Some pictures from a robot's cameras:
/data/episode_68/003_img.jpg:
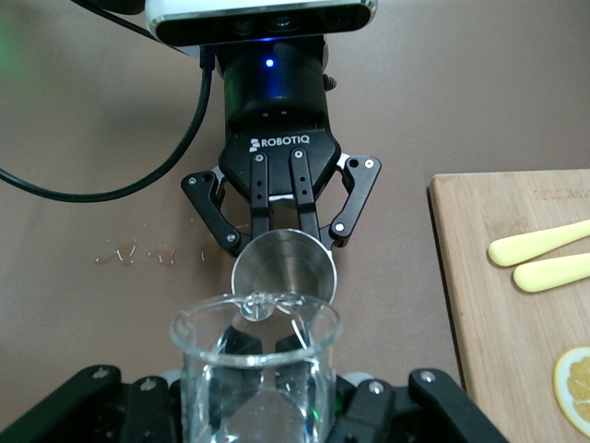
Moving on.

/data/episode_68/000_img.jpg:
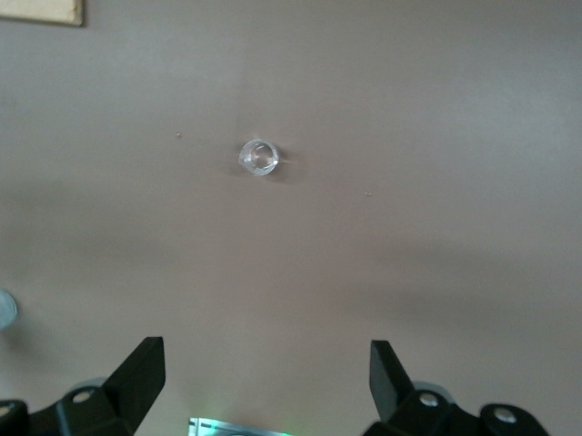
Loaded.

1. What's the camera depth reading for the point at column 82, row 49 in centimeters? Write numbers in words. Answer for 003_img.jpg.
forty-seven centimetres
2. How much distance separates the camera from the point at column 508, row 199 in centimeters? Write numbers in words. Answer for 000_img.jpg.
fifty-three centimetres
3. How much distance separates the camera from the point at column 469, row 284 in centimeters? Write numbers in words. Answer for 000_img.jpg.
fifty-six centimetres
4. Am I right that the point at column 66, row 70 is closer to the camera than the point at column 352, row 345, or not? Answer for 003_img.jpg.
no
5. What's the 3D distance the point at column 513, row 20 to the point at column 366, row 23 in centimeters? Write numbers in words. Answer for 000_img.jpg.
twenty centimetres
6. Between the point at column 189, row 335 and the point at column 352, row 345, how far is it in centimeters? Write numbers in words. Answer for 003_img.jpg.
eighteen centimetres
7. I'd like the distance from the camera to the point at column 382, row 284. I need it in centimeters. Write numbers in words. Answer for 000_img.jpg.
fifty-seven centimetres
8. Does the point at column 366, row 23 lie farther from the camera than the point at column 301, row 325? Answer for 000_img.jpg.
no
